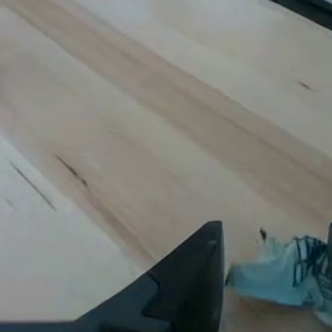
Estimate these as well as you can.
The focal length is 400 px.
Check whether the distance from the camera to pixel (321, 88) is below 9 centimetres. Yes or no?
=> no
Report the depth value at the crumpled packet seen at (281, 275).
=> The depth at the crumpled packet seen at (281, 275) is 9.9 centimetres.
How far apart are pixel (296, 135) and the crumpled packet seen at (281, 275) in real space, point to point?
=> A string stretched from pixel (296, 135) to the crumpled packet seen at (281, 275) would measure 6.4 centimetres.
